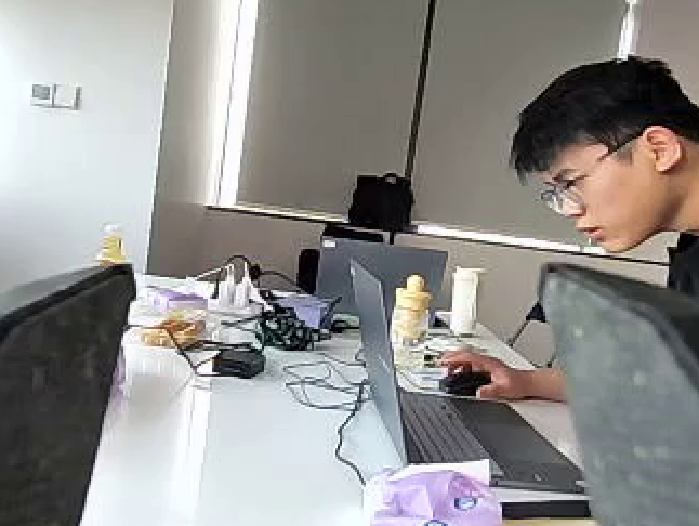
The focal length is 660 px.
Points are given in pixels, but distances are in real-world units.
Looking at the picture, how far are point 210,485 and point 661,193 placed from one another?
27.08 inches

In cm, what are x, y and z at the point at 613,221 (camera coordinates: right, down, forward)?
(37.1, -5.8, 91.7)

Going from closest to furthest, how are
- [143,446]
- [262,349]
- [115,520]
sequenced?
[115,520]
[143,446]
[262,349]

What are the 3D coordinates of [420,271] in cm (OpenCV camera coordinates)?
(17.9, 2.1, 164.9)

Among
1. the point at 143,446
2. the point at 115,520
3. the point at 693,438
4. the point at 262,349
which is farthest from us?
the point at 262,349

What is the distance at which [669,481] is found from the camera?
0.074 metres

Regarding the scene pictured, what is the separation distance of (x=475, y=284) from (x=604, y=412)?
62.12 inches

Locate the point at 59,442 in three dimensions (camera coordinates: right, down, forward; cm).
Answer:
(-3.5, 2.2, 8.1)

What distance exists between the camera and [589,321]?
8.9cm

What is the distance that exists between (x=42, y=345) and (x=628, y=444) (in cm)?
7.1

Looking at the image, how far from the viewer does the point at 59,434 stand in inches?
3.18

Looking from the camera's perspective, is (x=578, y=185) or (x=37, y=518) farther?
(x=578, y=185)

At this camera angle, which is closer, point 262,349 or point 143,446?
point 143,446

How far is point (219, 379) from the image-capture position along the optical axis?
1071 millimetres

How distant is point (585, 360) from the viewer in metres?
0.091

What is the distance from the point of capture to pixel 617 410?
0.275 feet

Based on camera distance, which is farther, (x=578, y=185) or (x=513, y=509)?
(x=578, y=185)

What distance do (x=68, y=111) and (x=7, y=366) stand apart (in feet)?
7.708

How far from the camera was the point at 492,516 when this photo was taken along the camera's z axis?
59.9 centimetres

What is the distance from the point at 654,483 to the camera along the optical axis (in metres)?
0.077

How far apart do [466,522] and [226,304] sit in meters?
1.006

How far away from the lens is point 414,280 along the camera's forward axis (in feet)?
4.298

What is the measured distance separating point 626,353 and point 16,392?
0.070 m
